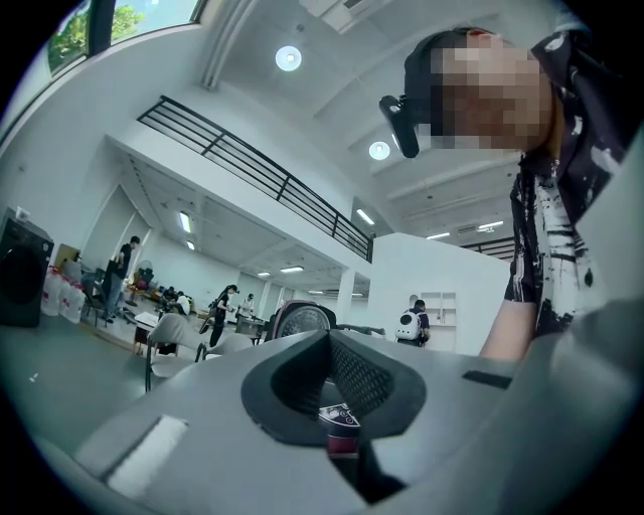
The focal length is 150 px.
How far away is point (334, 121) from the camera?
380.0 cm

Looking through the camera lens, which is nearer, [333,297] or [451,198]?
[451,198]

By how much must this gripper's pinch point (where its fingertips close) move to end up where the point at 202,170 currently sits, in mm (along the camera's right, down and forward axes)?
(-1823, -1321, 1626)

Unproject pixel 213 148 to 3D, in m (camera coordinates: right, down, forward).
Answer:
(-1.957, -1.896, 2.007)

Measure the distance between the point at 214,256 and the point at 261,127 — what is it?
5.267m

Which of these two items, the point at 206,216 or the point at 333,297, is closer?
the point at 206,216

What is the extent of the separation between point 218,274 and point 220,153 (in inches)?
211.61

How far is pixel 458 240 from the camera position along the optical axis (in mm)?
6219

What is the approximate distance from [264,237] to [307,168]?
205.2 cm

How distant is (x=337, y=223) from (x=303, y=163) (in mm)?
1782

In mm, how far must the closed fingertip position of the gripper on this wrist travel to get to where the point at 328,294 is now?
7436

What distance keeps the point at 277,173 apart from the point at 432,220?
6927 millimetres

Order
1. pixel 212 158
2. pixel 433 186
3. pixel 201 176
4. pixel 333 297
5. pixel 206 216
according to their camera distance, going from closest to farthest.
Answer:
pixel 201 176 → pixel 212 158 → pixel 206 216 → pixel 433 186 → pixel 333 297

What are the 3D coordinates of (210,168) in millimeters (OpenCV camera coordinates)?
(-1734, -1328, 1818)

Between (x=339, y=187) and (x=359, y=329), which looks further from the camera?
(x=339, y=187)

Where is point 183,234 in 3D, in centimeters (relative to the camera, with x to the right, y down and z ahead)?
(-506.1, -73.1, 429.5)

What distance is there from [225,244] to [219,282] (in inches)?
101.45

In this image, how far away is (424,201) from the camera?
5517mm

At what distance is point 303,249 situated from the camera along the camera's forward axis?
143.41 inches

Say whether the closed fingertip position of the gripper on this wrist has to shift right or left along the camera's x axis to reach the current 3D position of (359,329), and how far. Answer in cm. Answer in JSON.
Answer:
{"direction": "right", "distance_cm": 59.8}

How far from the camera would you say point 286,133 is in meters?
3.164

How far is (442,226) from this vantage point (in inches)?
249.77

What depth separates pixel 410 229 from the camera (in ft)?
23.803

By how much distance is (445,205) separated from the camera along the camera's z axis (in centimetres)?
519.8

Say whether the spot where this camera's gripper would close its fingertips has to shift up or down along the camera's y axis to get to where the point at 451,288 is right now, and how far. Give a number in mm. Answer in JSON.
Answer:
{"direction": "down", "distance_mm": 624}

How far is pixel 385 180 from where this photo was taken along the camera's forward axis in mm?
5431

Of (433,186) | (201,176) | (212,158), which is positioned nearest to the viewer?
(201,176)
